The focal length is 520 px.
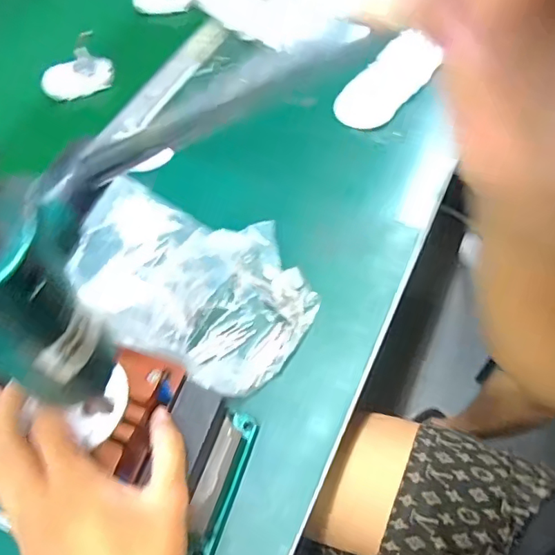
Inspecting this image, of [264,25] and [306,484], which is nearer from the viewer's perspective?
[306,484]

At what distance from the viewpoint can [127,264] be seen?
49.3 cm

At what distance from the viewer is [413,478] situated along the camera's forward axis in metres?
0.471

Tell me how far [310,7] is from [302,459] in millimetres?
635

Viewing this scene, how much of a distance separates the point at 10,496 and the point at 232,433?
14.6cm

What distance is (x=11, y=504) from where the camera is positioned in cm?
28.0

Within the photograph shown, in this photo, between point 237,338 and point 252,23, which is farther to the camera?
point 252,23

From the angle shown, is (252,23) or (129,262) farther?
(252,23)

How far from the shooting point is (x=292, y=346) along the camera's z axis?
16.96 inches

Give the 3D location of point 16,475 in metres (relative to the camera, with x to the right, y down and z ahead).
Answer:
(-0.141, 0.107, 0.281)

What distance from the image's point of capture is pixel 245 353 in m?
0.435

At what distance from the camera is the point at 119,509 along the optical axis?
27.8 centimetres

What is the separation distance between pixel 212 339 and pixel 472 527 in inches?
11.06

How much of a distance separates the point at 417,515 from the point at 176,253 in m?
0.323

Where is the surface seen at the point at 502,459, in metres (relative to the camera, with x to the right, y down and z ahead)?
(0.217, 0.175, 0.500)

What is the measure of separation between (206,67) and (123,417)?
19.73 inches

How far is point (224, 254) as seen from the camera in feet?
1.606

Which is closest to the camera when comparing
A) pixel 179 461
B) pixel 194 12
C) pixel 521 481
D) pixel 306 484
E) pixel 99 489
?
pixel 99 489

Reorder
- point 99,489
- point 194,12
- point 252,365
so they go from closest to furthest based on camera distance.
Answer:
point 99,489
point 252,365
point 194,12

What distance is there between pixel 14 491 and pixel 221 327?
0.206 meters

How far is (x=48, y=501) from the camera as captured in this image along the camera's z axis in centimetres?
27.7

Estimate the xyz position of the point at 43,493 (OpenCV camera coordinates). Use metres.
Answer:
(-0.125, 0.116, 0.278)

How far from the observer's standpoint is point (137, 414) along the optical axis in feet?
1.018
